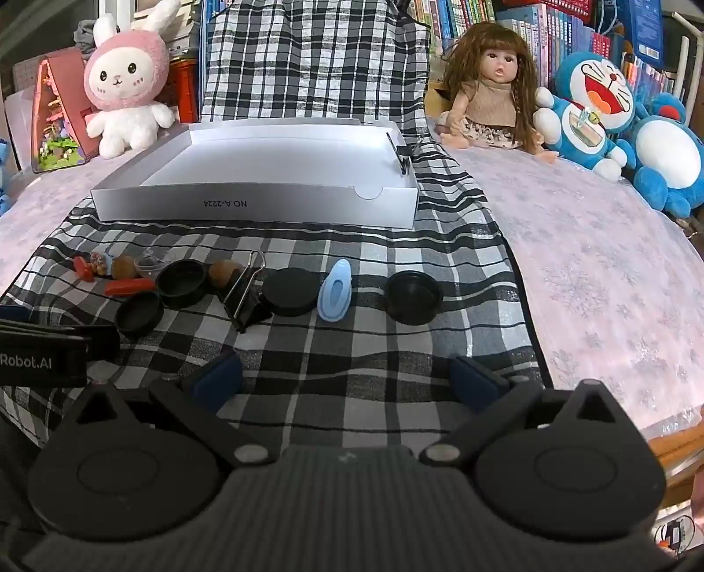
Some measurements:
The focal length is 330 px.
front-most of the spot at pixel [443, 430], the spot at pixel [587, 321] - the spot at pixel [443, 430]
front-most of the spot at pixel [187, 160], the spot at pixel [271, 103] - the spot at pixel [187, 160]
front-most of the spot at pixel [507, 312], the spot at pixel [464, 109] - the spot at pixel [507, 312]
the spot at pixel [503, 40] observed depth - 36.6 cm
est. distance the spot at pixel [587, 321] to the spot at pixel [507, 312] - 7.1 cm
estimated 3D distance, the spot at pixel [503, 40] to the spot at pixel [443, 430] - 53.8 cm
